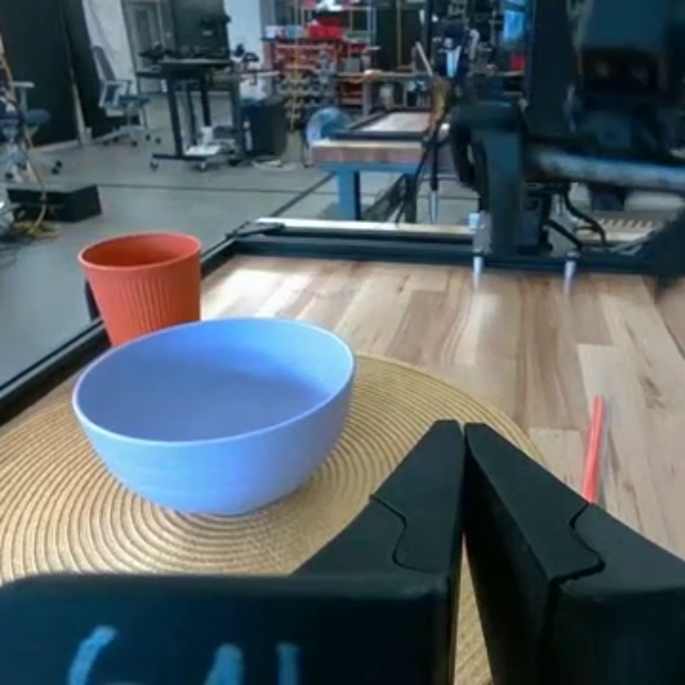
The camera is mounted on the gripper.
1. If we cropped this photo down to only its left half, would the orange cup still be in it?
yes
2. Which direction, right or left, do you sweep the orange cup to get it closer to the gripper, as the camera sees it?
right
